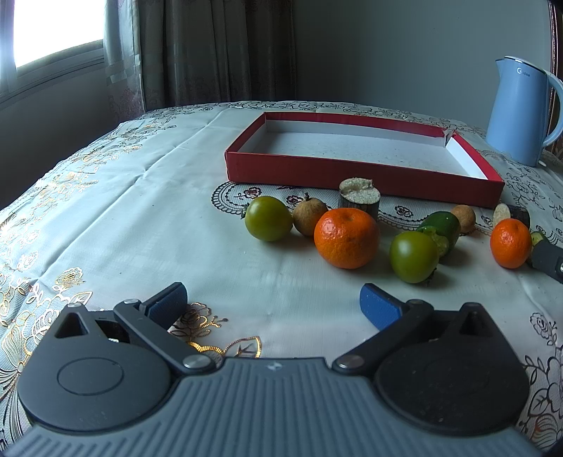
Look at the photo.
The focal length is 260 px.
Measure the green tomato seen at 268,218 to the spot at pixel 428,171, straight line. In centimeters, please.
It's about 16.2 cm.
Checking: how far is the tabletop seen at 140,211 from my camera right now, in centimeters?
About 24.0 cm from the camera.
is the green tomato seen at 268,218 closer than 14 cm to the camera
nope
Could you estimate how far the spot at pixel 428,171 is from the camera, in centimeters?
Somewhere near 21.7 cm.
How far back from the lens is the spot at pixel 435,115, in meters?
About 0.948 m from the camera.
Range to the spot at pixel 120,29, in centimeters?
The depth is 53.8 cm.
